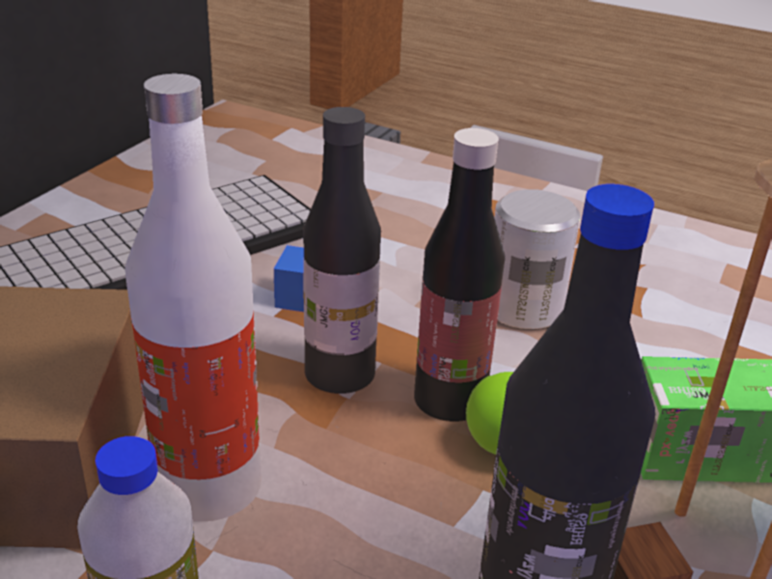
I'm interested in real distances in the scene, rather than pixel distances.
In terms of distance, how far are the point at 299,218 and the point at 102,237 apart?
199 mm

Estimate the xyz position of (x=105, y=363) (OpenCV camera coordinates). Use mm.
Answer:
(-189, 50, 623)

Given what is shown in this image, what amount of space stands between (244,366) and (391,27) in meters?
3.235

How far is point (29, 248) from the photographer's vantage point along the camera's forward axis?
2.937ft

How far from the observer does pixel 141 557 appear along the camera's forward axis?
479 millimetres

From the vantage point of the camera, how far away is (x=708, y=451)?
67.1 cm

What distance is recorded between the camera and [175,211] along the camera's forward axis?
52.6 cm

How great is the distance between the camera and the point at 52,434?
22.14 inches

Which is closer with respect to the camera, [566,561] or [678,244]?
[566,561]

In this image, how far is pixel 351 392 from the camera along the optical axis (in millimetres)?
758

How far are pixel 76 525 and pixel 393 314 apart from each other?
355mm

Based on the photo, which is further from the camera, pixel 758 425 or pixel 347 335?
pixel 347 335

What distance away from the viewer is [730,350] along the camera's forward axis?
57.7 centimetres

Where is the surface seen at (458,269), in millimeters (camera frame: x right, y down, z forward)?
(52, -14, 657)

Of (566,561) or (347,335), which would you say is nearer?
(566,561)

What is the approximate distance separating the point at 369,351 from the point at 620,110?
308.2cm

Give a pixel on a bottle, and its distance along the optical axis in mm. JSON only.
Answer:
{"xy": [342, 263], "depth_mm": 688}

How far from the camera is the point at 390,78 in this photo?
375.9cm
